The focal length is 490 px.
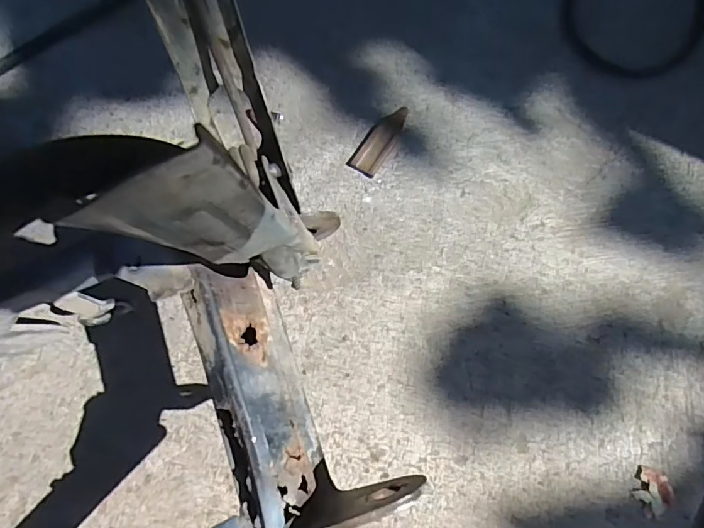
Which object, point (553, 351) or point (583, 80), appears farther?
point (583, 80)

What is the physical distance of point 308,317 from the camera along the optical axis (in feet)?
1.234

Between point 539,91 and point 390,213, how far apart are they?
0.165 metres

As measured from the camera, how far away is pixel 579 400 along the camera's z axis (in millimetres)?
348

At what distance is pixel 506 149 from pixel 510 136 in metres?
0.013

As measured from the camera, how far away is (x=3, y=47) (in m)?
0.438

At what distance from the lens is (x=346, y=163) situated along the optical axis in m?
0.398

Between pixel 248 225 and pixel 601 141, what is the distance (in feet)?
1.202

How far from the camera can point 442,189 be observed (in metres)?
0.390

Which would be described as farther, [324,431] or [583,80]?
[583,80]

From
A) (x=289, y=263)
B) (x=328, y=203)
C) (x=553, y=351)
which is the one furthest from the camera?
(x=328, y=203)

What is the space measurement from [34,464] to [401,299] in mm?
290

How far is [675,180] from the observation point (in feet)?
1.228

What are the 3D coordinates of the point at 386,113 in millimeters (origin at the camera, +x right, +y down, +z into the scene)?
(30, -126, 407)

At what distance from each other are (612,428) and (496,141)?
0.778ft

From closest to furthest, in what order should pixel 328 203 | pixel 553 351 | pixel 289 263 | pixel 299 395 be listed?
pixel 289 263 → pixel 299 395 → pixel 553 351 → pixel 328 203

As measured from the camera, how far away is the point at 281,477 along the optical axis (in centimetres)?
18.7

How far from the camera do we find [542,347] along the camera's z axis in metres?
0.357

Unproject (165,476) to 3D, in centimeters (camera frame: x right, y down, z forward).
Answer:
(-13.2, 15.2, 36.0)

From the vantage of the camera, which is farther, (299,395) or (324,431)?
(324,431)

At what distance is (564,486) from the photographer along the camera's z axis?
338mm

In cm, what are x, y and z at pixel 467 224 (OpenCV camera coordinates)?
(9.2, -3.2, 38.1)

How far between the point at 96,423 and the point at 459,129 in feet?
1.179
